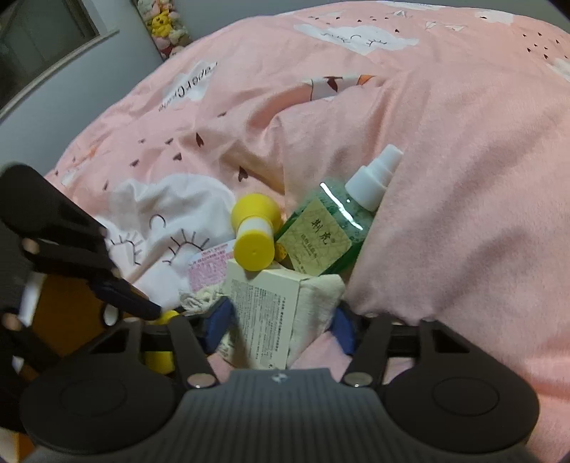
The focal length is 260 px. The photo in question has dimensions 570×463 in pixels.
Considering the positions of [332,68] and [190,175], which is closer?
[190,175]

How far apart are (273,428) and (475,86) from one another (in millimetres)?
155

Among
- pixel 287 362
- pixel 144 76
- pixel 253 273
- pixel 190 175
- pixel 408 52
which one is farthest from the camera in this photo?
pixel 144 76

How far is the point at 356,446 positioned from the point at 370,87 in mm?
194

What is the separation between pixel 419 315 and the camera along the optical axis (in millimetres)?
91

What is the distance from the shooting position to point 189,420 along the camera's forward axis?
0.129ft

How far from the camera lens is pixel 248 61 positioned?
0.34 metres

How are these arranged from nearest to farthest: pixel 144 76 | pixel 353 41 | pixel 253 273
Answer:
pixel 253 273 → pixel 353 41 → pixel 144 76

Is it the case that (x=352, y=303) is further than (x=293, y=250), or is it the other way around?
(x=293, y=250)

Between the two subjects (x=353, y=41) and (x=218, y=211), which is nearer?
(x=218, y=211)

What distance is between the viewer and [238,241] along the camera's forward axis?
137 millimetres

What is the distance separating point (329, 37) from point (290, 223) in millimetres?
437

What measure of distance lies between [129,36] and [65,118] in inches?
31.81

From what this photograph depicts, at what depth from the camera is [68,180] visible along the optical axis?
1.279ft

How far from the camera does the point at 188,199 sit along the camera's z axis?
22.9 centimetres

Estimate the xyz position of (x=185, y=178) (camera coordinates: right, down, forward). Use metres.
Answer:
(-0.090, -0.057, 0.237)

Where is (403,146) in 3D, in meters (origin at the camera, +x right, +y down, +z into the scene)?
(0.063, -0.047, 0.121)

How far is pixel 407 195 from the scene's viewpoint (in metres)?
0.10

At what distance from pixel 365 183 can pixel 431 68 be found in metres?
0.09

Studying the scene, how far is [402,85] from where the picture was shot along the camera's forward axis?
0.13 meters

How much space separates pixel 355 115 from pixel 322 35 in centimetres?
37.8

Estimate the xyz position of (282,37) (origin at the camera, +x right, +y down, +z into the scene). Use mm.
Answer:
(2, -329, 348)

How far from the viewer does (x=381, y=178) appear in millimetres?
123
